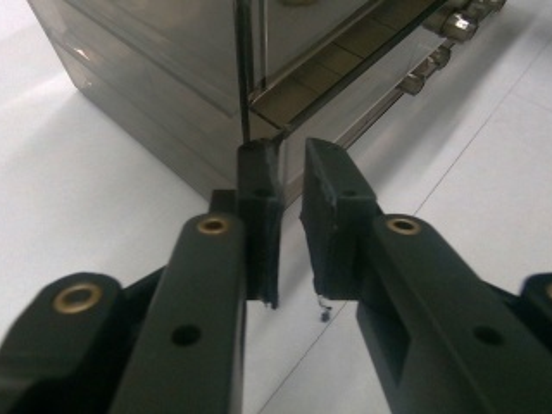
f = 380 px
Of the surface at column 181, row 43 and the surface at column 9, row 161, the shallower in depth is the surface at column 181, row 43.
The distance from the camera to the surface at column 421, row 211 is 16.4 centimetres.
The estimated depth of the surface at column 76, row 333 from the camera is 5.1 centimetres.
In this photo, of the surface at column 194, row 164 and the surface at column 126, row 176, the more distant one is the surface at column 126, row 176.
